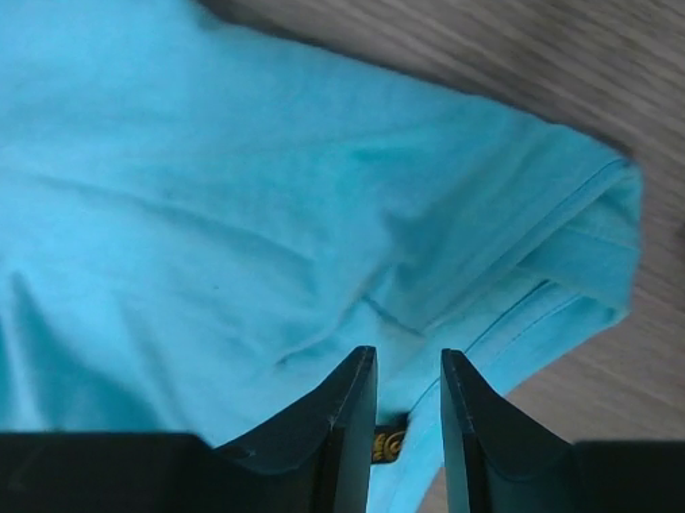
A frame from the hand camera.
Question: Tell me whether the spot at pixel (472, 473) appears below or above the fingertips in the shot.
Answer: Below.

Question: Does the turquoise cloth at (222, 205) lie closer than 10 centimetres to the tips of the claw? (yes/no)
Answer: Yes.

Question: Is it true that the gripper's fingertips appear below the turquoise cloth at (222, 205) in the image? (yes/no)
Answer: Yes.

